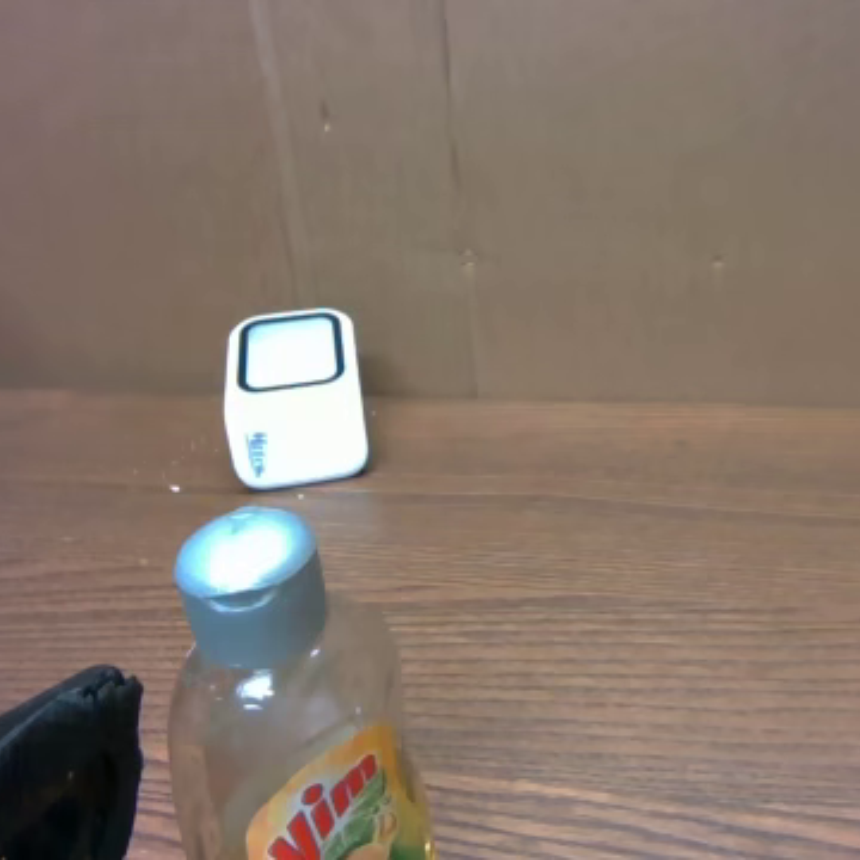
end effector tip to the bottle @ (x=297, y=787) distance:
4.4 inches
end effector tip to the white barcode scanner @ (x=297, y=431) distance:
17.7 inches
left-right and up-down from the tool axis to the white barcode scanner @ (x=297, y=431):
6.6 inches left and 5.6 inches down
